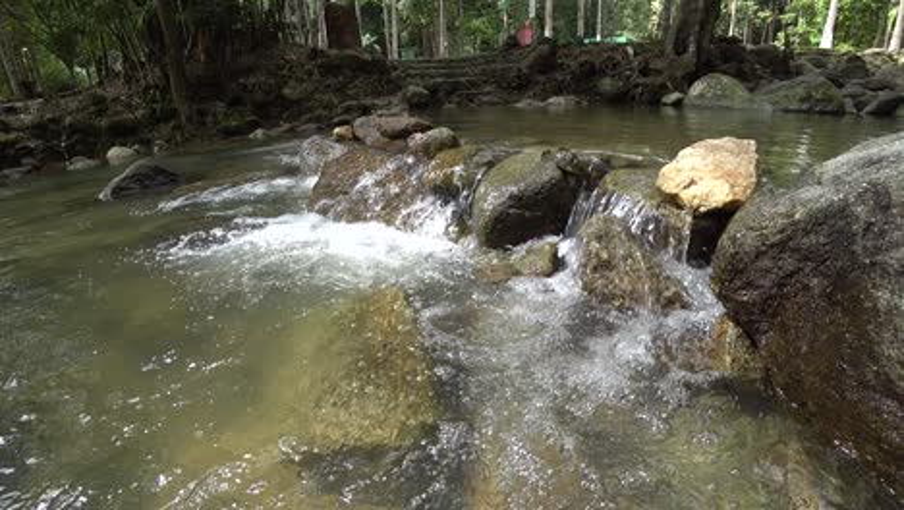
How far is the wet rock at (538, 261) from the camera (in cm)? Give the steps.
Endpoints: (511, 260), (559, 260)
Actual size: about 39.0 cm
Size in pixels = 559 - 511 = 48 px
Focal length: about 590 px
Distance = focal length * actual size / size in pixels = 590 * 39.0 / 48 = 479.4 cm
